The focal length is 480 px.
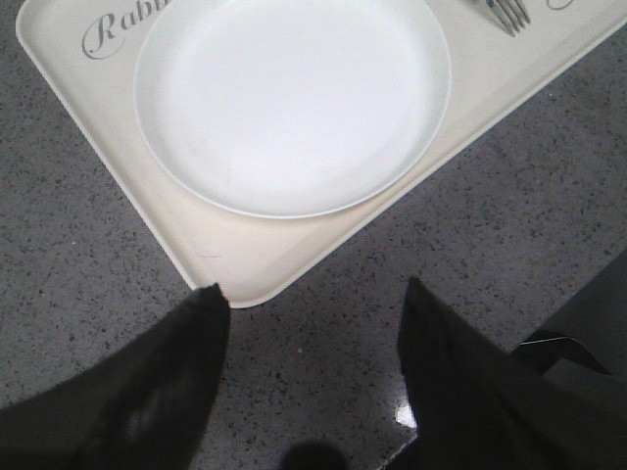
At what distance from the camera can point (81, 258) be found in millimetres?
274

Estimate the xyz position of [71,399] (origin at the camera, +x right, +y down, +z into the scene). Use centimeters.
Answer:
(-3.5, 2.7, 7.1)

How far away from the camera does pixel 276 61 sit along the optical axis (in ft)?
1.007

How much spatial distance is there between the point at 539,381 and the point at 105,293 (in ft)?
0.794

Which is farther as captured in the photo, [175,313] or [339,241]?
[339,241]

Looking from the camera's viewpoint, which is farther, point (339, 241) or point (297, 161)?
point (297, 161)

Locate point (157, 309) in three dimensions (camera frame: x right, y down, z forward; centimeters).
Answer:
(-8.5, 5.2, 26.1)

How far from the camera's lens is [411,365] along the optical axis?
10.9 centimetres

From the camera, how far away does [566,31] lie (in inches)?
11.86

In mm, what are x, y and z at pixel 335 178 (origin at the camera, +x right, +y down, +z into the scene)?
(12, -20, 277)

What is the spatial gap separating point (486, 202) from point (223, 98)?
0.554 feet

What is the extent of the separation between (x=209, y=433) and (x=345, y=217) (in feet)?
0.426

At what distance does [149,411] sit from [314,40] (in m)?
0.274

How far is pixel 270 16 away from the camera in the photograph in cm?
31.9

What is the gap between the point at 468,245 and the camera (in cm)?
26.1

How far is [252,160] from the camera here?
0.284 metres

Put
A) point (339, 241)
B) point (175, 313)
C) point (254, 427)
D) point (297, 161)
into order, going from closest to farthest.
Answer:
1. point (175, 313)
2. point (254, 427)
3. point (339, 241)
4. point (297, 161)

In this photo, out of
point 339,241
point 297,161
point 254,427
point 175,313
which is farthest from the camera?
point 297,161

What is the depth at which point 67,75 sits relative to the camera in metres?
0.316

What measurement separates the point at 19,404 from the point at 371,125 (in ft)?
0.798

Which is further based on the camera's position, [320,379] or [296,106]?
[296,106]

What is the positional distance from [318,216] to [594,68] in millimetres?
191

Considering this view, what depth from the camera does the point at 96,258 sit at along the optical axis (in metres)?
0.274
